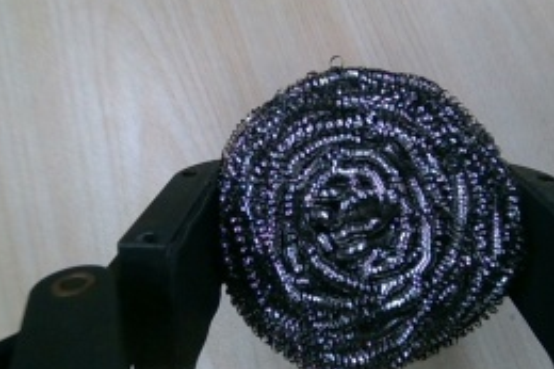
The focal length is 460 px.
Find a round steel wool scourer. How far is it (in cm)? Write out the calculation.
Location: (373, 239)
Opposite edges: (285, 88), (438, 350)
Size in the image = sqrt((438 - 285)^2 + (350 - 88)^2) = 303 px
True size ≈ 4.8 cm
Depth = focal length * true size / size in the image = 460 * 4.8 / 303 = 7.3 cm
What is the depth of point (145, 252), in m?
0.06
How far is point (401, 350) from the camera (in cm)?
6.9
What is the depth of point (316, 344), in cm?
7.0
